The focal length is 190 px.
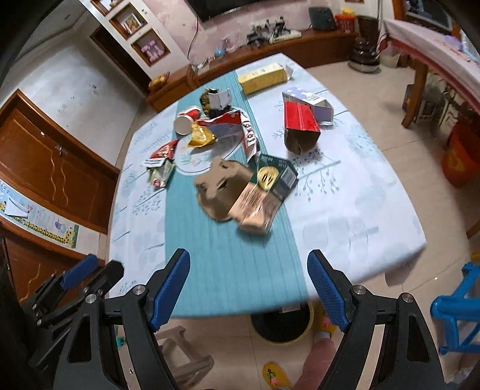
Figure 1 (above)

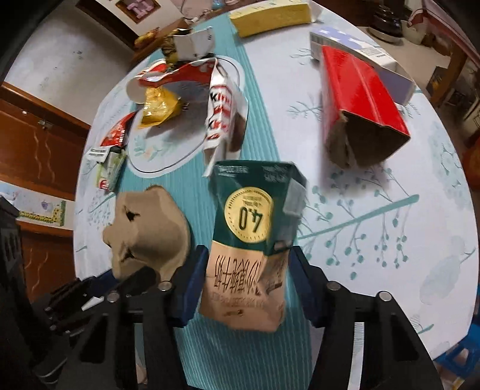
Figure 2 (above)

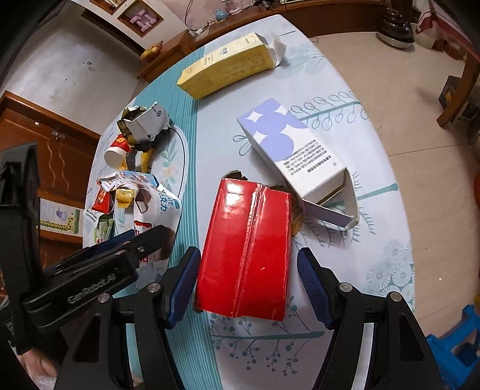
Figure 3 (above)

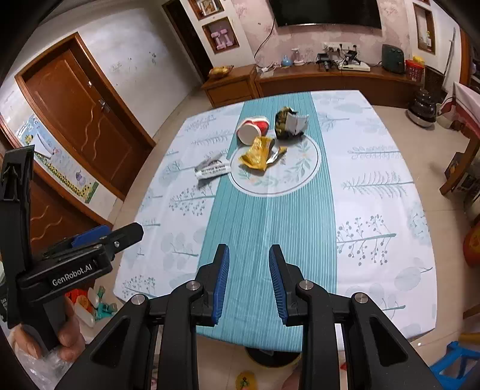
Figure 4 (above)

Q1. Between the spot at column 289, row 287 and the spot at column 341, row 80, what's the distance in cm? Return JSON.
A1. {"answer_cm": 197.5}

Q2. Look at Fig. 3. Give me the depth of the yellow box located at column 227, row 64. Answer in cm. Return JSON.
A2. {"answer_cm": 18.2}

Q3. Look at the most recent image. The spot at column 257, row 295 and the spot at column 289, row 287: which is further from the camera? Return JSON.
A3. {"answer": "spot at column 257, row 295"}

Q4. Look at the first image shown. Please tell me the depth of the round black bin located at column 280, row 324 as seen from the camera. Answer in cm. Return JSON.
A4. {"answer_cm": 70.6}

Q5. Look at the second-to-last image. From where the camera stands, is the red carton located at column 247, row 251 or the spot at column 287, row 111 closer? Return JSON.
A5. {"answer": "red carton located at column 247, row 251"}

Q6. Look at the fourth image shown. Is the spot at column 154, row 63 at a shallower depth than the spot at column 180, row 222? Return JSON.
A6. {"answer": false}

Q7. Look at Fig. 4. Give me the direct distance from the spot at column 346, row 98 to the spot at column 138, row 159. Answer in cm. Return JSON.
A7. {"answer_cm": 253.5}

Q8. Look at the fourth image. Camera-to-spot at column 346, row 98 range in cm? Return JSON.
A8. {"answer_cm": 44.2}

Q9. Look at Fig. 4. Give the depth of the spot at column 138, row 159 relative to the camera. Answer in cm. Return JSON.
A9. {"answer_cm": 218.6}

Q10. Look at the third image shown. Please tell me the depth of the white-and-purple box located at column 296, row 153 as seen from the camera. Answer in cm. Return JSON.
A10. {"answer_cm": 12.0}

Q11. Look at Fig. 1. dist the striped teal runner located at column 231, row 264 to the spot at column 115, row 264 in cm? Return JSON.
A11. {"answer_cm": 17.9}

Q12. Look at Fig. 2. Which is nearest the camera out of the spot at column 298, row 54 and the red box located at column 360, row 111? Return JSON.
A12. {"answer": "red box located at column 360, row 111"}

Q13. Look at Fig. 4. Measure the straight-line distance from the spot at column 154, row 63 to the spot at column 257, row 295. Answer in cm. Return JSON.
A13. {"answer_cm": 332.0}

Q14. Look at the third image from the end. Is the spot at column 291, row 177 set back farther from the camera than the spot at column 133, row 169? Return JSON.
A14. {"answer": false}

